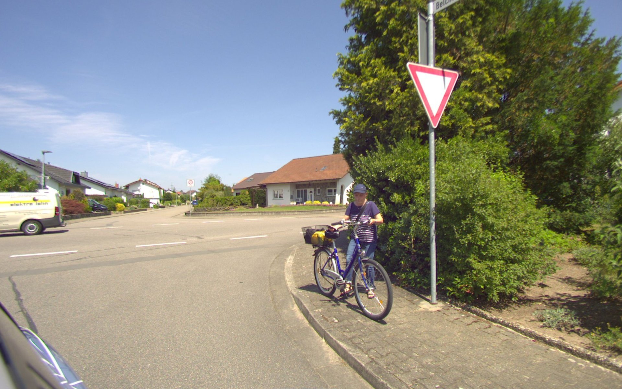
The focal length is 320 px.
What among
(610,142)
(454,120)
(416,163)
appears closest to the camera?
(416,163)

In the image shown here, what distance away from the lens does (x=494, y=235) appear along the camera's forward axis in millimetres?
3683

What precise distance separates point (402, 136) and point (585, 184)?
4.78 m

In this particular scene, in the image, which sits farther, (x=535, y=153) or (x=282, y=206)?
(x=282, y=206)

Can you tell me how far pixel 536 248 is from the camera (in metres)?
3.86

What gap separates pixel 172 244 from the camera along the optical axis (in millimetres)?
10317

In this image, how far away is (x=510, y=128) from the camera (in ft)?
24.4

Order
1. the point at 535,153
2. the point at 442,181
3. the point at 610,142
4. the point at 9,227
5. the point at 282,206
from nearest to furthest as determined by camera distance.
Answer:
the point at 442,181, the point at 535,153, the point at 610,142, the point at 9,227, the point at 282,206

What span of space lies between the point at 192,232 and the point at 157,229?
11.8 ft

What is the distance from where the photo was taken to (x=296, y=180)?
42869mm

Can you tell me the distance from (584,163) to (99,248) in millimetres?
13054

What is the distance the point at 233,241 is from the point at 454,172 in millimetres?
8014

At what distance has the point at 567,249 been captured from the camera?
3.76m

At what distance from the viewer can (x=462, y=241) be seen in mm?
3954

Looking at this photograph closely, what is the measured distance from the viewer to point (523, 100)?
6350mm

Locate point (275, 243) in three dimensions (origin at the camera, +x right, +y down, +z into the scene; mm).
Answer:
(-972, 1555, 10239)

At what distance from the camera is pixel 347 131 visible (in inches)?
315

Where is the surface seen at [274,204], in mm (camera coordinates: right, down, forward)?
(-4480, 1485, 45909)

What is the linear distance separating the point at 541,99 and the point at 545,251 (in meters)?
4.32

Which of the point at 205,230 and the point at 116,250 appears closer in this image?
the point at 116,250

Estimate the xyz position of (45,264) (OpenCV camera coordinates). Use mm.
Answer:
(-6084, 1613, 7540)

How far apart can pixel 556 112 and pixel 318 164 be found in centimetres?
3926

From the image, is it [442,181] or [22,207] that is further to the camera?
[22,207]
